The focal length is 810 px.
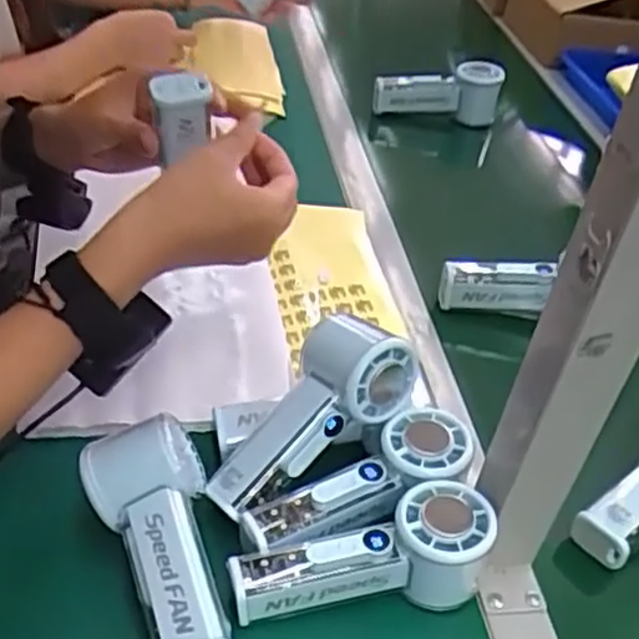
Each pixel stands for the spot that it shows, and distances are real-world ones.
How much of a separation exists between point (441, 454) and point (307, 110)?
72.5 cm

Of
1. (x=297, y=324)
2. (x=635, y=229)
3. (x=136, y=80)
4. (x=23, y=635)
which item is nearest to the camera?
(x=635, y=229)

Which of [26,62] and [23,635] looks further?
[26,62]

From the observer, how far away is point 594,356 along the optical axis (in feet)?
1.297

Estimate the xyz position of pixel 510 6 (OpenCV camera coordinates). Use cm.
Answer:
(32.1, -52.1, 144.4)

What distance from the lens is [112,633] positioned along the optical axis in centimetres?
44.0

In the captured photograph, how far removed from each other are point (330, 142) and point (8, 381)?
30.63 inches

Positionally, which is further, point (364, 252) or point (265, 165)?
point (364, 252)

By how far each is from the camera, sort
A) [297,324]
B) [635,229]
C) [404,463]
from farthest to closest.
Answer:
[297,324]
[404,463]
[635,229]

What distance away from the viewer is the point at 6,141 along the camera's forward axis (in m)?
0.680

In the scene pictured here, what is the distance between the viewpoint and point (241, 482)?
490 millimetres

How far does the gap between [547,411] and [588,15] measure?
0.981m

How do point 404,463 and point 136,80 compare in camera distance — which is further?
point 136,80

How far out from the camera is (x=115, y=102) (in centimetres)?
62.9

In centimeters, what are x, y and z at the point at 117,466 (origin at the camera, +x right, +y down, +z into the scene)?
(-11.9, 8.6, 47.1)

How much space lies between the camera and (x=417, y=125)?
107.1 centimetres

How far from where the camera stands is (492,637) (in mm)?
455

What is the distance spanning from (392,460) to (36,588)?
0.739 feet

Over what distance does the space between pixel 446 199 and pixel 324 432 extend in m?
0.794

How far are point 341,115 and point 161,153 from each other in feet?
1.891

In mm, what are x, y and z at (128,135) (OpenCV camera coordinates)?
(-134, -128, 589)

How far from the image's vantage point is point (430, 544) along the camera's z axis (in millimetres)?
446

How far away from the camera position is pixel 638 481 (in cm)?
54.5
